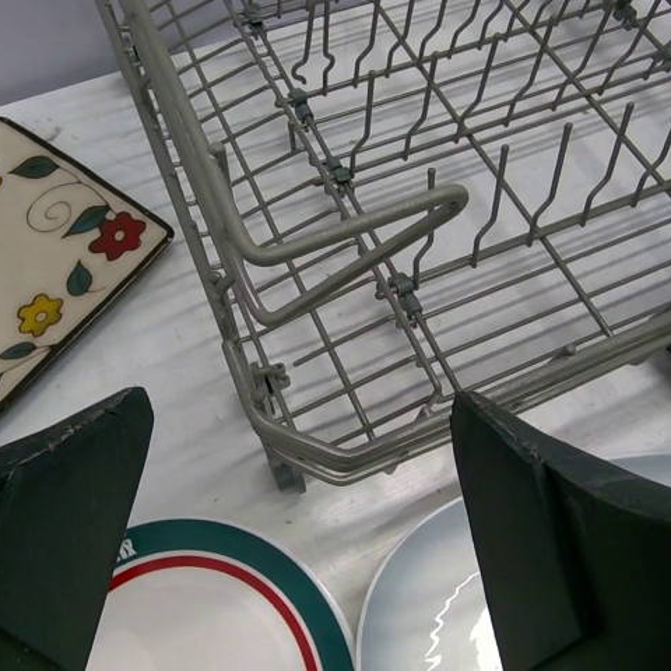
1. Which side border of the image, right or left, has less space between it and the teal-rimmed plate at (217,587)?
left
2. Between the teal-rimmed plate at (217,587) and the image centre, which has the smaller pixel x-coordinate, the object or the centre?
the object
